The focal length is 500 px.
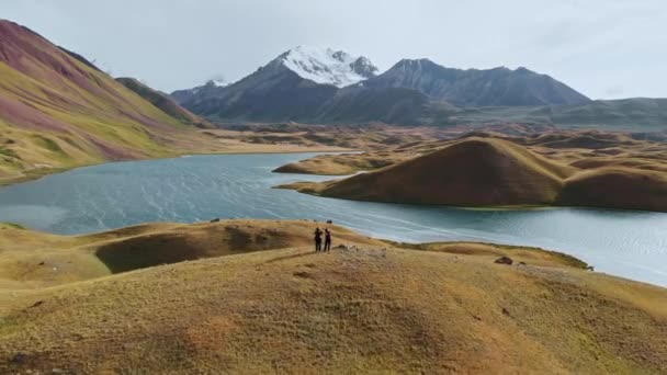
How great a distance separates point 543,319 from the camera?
44250 millimetres

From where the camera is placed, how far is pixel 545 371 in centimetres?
3697

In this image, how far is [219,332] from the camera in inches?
1405

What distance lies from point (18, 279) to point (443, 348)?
5215 cm

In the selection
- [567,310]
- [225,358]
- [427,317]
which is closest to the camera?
[225,358]

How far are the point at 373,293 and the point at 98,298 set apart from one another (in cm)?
2237

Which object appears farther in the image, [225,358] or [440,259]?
[440,259]

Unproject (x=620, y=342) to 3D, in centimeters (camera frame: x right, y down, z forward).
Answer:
(2476, 1340, 4338)

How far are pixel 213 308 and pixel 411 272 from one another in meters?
18.3

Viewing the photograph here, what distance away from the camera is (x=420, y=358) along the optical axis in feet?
116

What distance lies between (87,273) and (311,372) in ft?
155

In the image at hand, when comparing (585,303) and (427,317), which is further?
(585,303)

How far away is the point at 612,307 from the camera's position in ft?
159

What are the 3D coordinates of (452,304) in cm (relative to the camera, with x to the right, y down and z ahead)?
(1000, 982, 4222)

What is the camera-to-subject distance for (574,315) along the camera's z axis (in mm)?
46062

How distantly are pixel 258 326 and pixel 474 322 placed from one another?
17.2 meters

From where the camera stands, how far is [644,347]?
43.2 meters

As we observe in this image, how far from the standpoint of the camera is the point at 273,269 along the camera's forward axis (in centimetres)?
4603

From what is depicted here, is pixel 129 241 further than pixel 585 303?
Yes

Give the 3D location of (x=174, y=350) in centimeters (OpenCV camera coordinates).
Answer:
(-1065, 1094, 3375)

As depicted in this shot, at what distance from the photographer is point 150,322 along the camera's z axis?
1439 inches

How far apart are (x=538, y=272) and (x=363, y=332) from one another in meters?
26.0

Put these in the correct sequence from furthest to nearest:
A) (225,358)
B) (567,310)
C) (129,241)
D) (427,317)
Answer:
(129,241) > (567,310) > (427,317) > (225,358)
